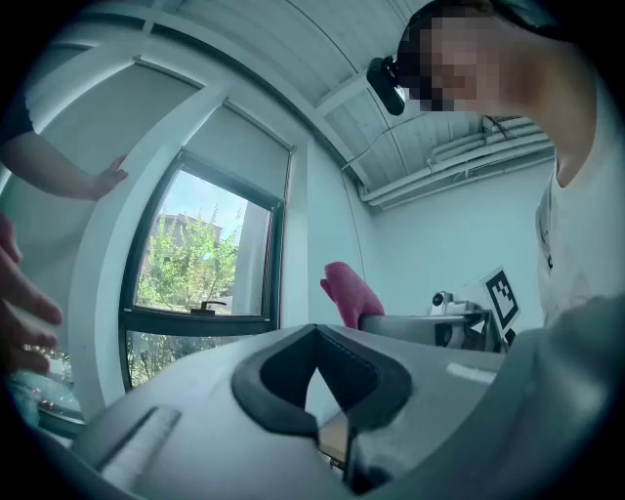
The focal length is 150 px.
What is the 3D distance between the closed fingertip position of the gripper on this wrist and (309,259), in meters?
0.670

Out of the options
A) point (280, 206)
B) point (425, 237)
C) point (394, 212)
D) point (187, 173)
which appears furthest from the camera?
point (394, 212)

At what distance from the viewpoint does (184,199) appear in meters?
0.631

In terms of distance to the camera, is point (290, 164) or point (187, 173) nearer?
point (187, 173)

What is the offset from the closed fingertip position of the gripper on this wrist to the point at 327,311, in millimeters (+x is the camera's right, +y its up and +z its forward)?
(72, -289, 684)

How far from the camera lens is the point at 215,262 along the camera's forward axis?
718 millimetres

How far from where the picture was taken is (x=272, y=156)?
3.533 feet

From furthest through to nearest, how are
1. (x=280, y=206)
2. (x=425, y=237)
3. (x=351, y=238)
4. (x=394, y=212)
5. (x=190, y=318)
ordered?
(x=394, y=212)
(x=425, y=237)
(x=351, y=238)
(x=280, y=206)
(x=190, y=318)

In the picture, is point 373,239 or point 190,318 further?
point 373,239

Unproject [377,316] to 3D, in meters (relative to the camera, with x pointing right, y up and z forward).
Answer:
(0.058, -0.060, 0.121)

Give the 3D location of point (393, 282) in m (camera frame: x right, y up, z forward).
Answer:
(1.003, -0.408, 1.705)

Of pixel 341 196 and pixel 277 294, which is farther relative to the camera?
pixel 341 196

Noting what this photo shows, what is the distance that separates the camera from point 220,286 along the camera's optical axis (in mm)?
707

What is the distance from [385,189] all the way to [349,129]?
0.850 m

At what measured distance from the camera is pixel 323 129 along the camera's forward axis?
1.169 meters

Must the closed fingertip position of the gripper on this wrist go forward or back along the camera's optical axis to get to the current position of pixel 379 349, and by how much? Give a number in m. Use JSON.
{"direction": "back", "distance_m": 0.043}

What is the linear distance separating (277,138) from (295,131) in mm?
169

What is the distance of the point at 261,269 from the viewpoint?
0.929m

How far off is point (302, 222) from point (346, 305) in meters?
0.795

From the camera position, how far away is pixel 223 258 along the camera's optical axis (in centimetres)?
75.8

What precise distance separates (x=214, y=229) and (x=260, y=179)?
0.461 meters

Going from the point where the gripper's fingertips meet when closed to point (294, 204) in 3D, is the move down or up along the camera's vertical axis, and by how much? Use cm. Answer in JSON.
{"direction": "up", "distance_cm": 37.3}

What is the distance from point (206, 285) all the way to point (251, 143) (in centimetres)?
104.5

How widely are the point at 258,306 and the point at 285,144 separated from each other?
137.3 cm

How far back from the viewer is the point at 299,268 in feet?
2.624

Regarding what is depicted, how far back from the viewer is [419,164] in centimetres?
163.2

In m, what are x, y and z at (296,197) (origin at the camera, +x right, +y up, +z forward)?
(-0.120, 0.372, 1.001)
